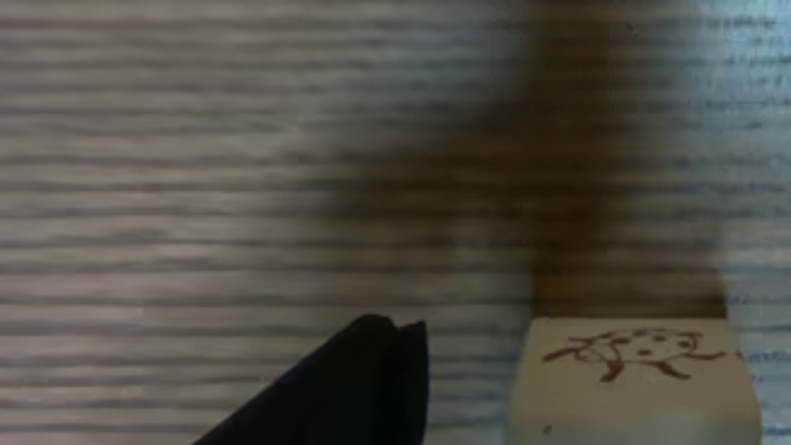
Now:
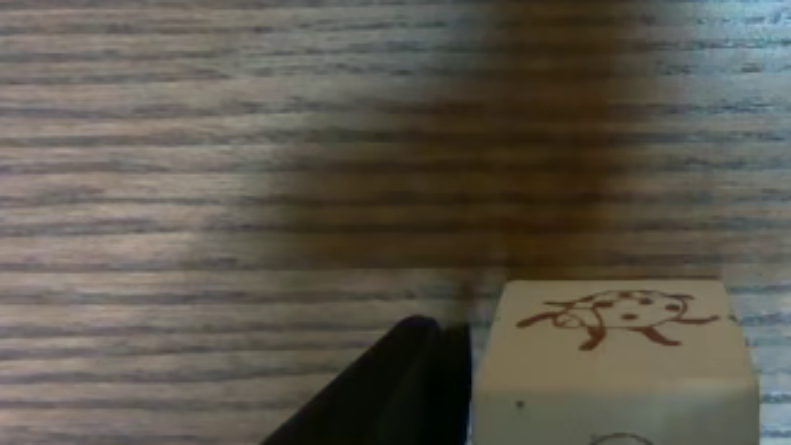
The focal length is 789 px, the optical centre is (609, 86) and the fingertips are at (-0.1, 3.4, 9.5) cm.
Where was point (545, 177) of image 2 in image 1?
[565, 223]
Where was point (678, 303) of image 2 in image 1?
[689, 340]
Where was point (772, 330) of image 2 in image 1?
[777, 366]
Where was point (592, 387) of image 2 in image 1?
[611, 415]
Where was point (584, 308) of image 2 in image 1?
[603, 344]
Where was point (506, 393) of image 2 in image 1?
[535, 418]
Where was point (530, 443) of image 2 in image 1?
out of view
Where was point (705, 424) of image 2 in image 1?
out of view
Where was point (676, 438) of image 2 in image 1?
out of view
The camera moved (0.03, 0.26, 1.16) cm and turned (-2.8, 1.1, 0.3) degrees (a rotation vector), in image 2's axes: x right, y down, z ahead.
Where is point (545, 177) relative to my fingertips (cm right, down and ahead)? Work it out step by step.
Same point in image 1: (565, 223)
Lens distortion: small
Corrected for the turn = (565, 223) rotated by (2.8, -1.1, -0.3) degrees = (551, 184)
Parallax in y = 184 − 177 = 7 px, too small to triangulate
Estimated depth ≈ 11.0 cm
Right of the camera = (x − centre x) × depth / focal length = (545 − 609) × 11.0 / 789 = -0.9 cm
Down from the camera = (y − centre y) × depth / focal length = (177 − 86) × 11.0 / 789 = 1.3 cm
Offset = (right, down, depth) − fingertips = (-0.9, 1.3, 11.0) − (-0.1, 3.4, 9.5) = (-0.8, -2.1, 1.5) cm
If I closed now, would that point be between the fingertips? no
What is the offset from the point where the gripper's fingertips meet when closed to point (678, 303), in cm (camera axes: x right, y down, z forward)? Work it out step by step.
Same point in image 1: (689, 340)
Lens distortion: small
Corrected for the turn = (689, 340) rotated by (2.8, -1.1, -0.3) degrees = (674, 297)
Parallax in y = 297 − 303 = -6 px, too small to triangulate
Estimated depth ≈ 10.2 cm
Right of the camera = (x − centre x) × depth / focal length = (678 − 609) × 10.2 / 789 = 0.9 cm
Down from the camera = (y − centre y) × depth / focal length = (303 − 86) × 10.2 / 789 = 2.8 cm
Offset = (right, down, depth) − fingertips = (0.9, 2.8, 10.2) − (-0.1, 3.4, 9.5) = (1.0, -0.6, 0.7) cm
If I closed now, would that point be between the fingertips? maybe
